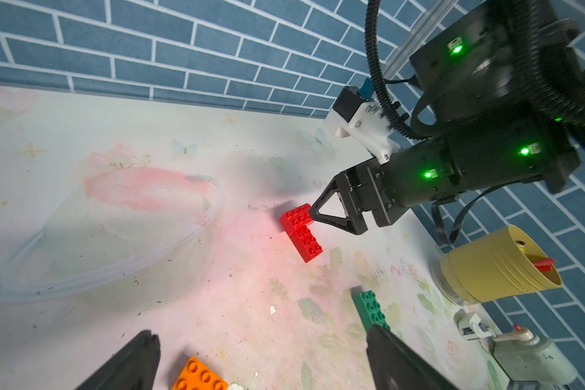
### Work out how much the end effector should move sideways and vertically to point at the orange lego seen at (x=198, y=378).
Left 6.4 cm; down 15.4 cm

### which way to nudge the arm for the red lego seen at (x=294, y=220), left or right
Right

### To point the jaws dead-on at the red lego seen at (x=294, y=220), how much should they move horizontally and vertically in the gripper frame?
Right 5.2 cm; down 9.3 cm

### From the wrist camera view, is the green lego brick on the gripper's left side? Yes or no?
No

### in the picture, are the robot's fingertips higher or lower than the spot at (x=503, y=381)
Higher

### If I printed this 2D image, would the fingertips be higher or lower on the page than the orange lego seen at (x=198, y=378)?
Higher

